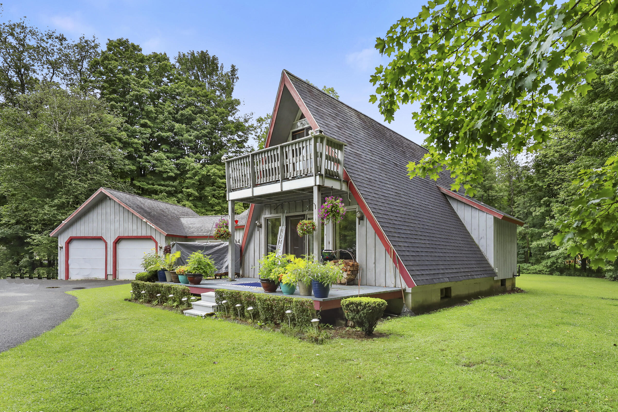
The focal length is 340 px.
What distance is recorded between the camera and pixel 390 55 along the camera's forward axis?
3177 mm

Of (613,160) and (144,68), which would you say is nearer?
(613,160)

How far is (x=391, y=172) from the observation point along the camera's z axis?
36.3 ft

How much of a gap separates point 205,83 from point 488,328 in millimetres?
33219

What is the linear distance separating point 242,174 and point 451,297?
685 centimetres

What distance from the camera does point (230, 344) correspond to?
5747 mm

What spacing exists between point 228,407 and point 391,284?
562 cm

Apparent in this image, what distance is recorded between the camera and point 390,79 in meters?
3.18

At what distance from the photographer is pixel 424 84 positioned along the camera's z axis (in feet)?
11.0

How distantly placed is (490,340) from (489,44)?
4808 mm

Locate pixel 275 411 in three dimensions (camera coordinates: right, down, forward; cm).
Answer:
(-33, 204, 345)

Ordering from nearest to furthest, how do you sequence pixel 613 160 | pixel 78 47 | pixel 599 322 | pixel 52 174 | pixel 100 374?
pixel 613 160 → pixel 100 374 → pixel 599 322 → pixel 52 174 → pixel 78 47

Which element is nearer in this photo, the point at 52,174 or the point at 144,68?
the point at 52,174

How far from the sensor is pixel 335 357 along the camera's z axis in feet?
16.3

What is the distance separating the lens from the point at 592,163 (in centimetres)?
1589

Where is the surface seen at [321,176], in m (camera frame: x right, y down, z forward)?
(0.32, -0.72, 8.19)

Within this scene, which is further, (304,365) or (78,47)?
(78,47)

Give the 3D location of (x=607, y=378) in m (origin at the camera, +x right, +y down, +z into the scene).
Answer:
(3.60, 2.07, 3.99)

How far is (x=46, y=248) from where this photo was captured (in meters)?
21.2

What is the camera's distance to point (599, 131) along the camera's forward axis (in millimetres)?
16700

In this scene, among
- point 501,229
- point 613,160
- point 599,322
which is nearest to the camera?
point 613,160

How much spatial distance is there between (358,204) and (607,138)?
628 inches

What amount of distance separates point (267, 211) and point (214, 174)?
17071mm
